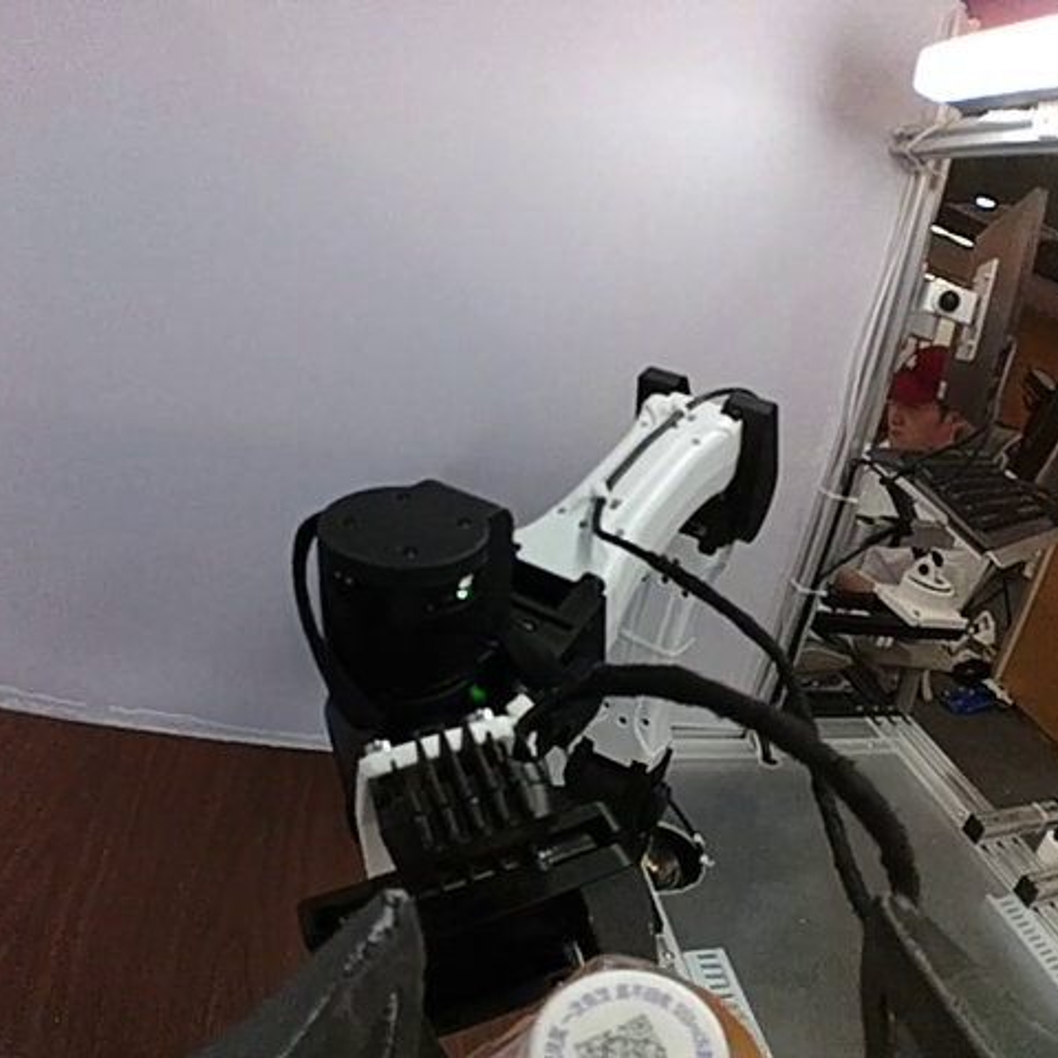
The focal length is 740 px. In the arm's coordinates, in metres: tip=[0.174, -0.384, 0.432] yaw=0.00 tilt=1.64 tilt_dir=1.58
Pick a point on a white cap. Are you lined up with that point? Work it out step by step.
White cap: pixel (618, 1008)
Spot straight below the gripper: (635, 957)
Gap right in the image ≈ -0.003 m
Gap up in the image ≈ -0.008 m
Image right, in the arm's axes = (cos(yaw), sin(yaw)) = (cos(0.00), sin(0.00)) = (1.000, 0.000)
Image up, in the arm's axes = (-sin(yaw), cos(yaw)) = (0.000, 1.000)
Move = gap right * image right + gap up * image up = -0.003 * (1.000, 0.000) + (-0.008) * (0.000, 1.000) = (-0.003, -0.008) m
Goal = tip + move = (0.174, -0.384) + (-0.003, -0.008) = (0.171, -0.392) m
Length of the move = sqrt((-0.003)^2 + (-0.008)^2) = 0.009 m
Lined up (within 0.02 m)? 0.009 < 0.02, so yes
